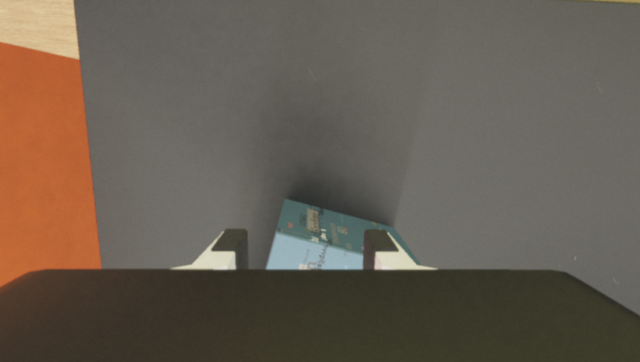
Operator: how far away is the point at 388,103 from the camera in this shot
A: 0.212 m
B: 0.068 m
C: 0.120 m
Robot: A: 0.212 m
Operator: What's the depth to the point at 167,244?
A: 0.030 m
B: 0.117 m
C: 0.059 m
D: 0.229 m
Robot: D: 0.229 m
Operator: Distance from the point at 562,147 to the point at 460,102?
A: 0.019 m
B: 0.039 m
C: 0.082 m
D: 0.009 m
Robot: C: 0.082 m
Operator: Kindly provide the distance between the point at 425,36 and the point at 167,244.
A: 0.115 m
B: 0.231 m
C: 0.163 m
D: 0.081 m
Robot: B: 0.231 m
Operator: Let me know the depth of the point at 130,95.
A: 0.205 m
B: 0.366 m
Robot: A: 0.205 m
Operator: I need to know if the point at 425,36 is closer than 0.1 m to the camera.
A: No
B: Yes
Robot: A: No
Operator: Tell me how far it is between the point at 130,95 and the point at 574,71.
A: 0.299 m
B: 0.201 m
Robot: A: 0.299 m
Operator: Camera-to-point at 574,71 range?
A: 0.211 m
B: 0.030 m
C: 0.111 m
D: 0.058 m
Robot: A: 0.211 m
